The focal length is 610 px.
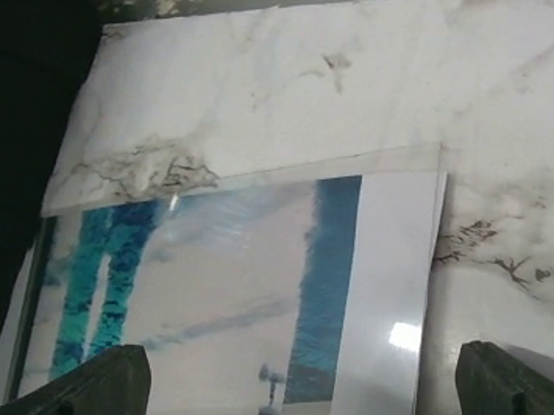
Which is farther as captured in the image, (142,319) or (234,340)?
(142,319)

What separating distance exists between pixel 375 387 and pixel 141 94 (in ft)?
0.668

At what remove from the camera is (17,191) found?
0.347m

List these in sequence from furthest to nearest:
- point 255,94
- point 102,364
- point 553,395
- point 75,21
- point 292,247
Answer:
point 75,21, point 255,94, point 292,247, point 102,364, point 553,395

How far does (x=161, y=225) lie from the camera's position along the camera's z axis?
0.270 metres

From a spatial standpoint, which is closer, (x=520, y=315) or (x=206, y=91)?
(x=520, y=315)

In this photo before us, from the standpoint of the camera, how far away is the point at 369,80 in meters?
0.200

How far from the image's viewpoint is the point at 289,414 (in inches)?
7.37

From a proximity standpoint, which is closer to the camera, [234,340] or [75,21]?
[234,340]

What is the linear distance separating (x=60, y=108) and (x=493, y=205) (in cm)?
27.4

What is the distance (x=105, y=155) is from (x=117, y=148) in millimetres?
12

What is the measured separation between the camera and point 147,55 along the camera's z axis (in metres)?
0.319

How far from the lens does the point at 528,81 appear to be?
6.20 inches

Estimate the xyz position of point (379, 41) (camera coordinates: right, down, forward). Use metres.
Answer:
(0.033, -0.053, 0.201)

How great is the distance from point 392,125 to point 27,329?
0.248m

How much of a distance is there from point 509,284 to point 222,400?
112 mm

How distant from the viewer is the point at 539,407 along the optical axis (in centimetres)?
9.2

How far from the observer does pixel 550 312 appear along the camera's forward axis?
0.136 meters

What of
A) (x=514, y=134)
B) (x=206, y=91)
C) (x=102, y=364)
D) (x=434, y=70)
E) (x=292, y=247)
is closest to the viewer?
(x=102, y=364)

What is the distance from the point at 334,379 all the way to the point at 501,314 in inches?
2.21

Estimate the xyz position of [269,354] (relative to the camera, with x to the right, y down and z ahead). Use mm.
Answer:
(-3, 49, 201)

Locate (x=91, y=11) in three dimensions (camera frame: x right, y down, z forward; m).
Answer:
(-0.102, -0.107, 0.362)

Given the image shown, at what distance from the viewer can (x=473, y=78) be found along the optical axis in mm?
171
